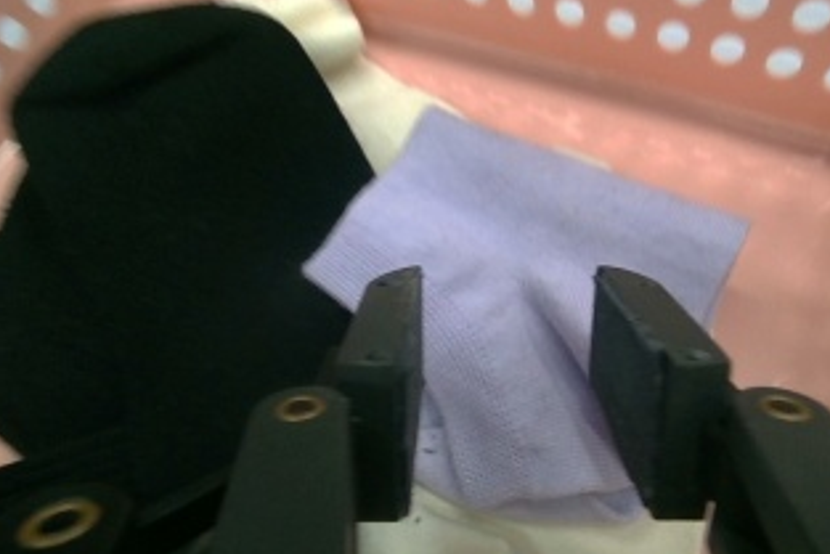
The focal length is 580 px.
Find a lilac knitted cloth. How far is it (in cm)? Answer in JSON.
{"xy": [489, 210], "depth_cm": 13.6}
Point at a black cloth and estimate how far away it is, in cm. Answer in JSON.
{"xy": [115, 322], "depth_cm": 14.1}
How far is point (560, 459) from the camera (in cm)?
11.9
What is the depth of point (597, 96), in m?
0.178
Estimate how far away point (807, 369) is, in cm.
14.4
